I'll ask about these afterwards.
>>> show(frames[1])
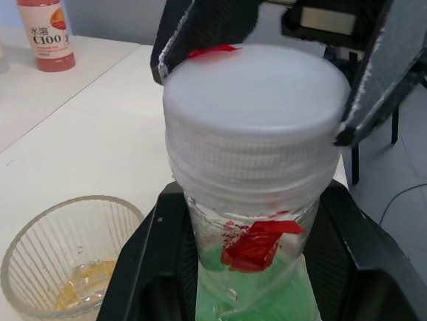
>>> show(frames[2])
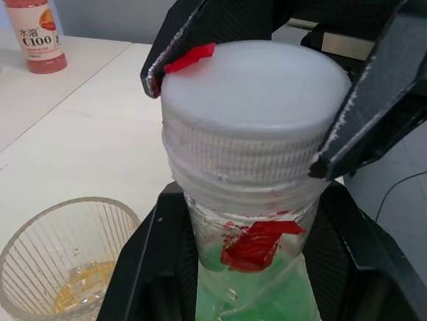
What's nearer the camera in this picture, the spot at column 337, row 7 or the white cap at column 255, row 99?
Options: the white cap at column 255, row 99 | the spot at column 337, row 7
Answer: the white cap at column 255, row 99
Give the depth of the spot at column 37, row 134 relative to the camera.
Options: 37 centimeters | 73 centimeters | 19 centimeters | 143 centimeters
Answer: 37 centimeters
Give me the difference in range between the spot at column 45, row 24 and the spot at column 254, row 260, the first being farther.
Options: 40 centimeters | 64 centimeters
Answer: 40 centimeters
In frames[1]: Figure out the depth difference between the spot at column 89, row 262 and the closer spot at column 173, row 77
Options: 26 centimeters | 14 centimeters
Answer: 14 centimeters
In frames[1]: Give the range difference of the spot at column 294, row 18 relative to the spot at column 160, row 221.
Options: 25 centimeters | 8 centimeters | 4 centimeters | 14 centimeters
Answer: 4 centimeters
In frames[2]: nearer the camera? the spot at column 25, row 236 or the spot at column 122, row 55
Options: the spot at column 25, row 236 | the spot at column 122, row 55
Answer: the spot at column 25, row 236
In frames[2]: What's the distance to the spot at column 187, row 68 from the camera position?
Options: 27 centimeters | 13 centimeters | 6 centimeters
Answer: 6 centimeters
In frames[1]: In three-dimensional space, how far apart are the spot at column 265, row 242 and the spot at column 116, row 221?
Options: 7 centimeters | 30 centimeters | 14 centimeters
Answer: 14 centimeters
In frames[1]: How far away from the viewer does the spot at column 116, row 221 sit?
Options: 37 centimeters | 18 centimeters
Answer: 18 centimeters
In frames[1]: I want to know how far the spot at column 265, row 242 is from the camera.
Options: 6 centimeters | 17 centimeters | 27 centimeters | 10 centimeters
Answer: 6 centimeters
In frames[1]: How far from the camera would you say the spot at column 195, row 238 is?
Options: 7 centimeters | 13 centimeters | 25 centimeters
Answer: 7 centimeters
